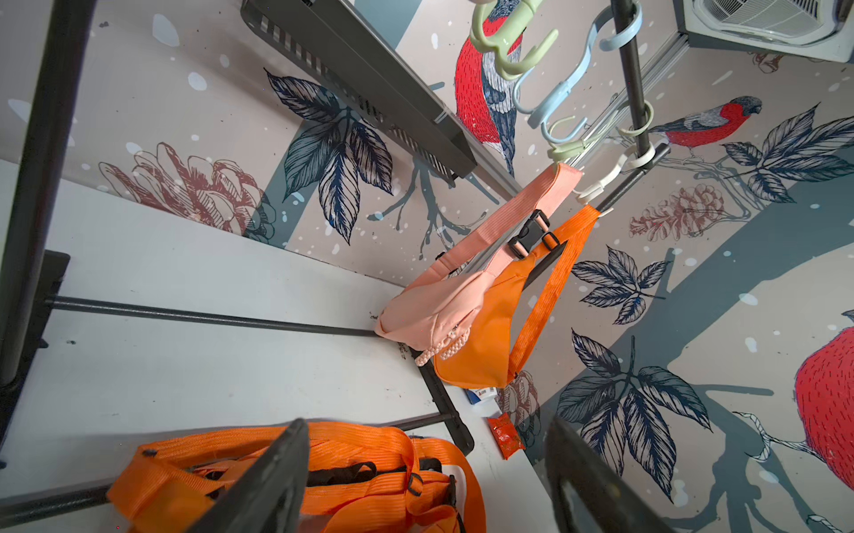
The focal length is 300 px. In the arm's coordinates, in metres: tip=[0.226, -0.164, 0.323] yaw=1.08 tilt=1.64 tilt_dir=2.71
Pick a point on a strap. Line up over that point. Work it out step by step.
Strap: pixel (547, 191)
Spot straight below the gripper: below the image
Error right in the image ≈ 0.125 m
Error up in the image ≈ 0.357 m
Image right, in the arm's axes = (cos(yaw), sin(yaw)) = (cos(1.08), sin(1.08)) = (0.471, 0.882)
Image up, in the arm's axes = (-sin(yaw), cos(yaw)) = (-0.882, 0.471)
Move = error right × image right + error up × image up = 0.125 × (0.471, 0.882) + 0.357 × (-0.882, 0.471) = (-0.256, 0.278) m
Target = tip + move = (0.226, -0.164) + (-0.256, 0.278) = (-0.030, 0.114) m
Distance to move = √((-0.256)² + 0.278²) = 0.378 m
Lined up already (within 0.02 m)? 0.378 ≥ 0.02, so no
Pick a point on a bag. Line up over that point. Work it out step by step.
Bag: pixel (428, 317)
Spot straight below the gripper: below the image
Error right in the image ≈ 0.105 m
Error up in the image ≈ 0.324 m
Image right, in the arm's axes = (cos(yaw), sin(yaw)) = (cos(1.08), sin(1.08)) = (0.471, 0.882)
Image up, in the arm's axes = (-sin(yaw), cos(yaw)) = (-0.882, 0.471)
Move = error right × image right + error up × image up = 0.105 × (0.471, 0.882) + 0.324 × (-0.882, 0.471) = (-0.236, 0.245) m
Target = tip + move = (0.226, -0.164) + (-0.236, 0.245) = (-0.010, 0.081) m
Distance to move = √((-0.236)² + 0.245²) = 0.340 m
Lined up already (within 0.02 m)? 0.340 ≥ 0.02, so no
